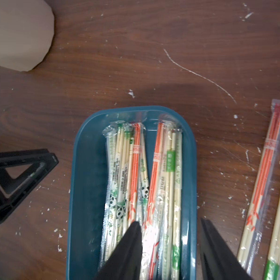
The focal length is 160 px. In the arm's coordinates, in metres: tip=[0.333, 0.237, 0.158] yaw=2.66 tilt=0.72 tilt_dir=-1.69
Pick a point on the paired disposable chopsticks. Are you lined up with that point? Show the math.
Paired disposable chopsticks: at (144, 170)
Spot straight below the gripper: (189, 206)
Gap right in the picture ≈ -0.076 m
Gap up in the picture ≈ 0.039 m
Picture right, in the arm's axes = (cos(yaw), sin(yaw)) = (cos(2.66), sin(2.66)) = (-0.886, 0.463)
Picture up, in the arm's axes = (-sin(yaw), cos(yaw)) = (-0.463, -0.886)
Move = gap right × picture right + gap up × picture up = -0.076 × (-0.886, 0.463) + 0.039 × (-0.463, -0.886) = (0.049, -0.070) m
New position = tip + move = (0.333, 0.237) + (0.049, -0.070) = (0.382, 0.167) m
Length of the move = √(0.049² + (-0.070)²) = 0.085 m
Lined up (within 0.02 m)? 0.085 ≥ 0.02, so no
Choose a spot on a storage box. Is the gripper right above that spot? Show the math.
Storage box: at (88, 194)
Spot straight below the gripper: (189, 206)
Gap right in the picture ≈ -0.156 m
Gap up in the picture ≈ 0.004 m
Picture right, in the arm's axes = (cos(yaw), sin(yaw)) = (cos(2.66), sin(2.66)) = (-0.886, 0.463)
Picture up, in the arm's axes = (-sin(yaw), cos(yaw)) = (-0.463, -0.886)
Move = gap right × picture right + gap up × picture up = -0.156 × (-0.886, 0.463) + 0.004 × (-0.463, -0.886) = (0.136, -0.076) m
New position = tip + move = (0.333, 0.237) + (0.136, -0.076) = (0.469, 0.161) m
Length of the move = √(0.136² + (-0.076)²) = 0.156 m
Lined up (within 0.02 m)? 0.156 ≥ 0.02, so no
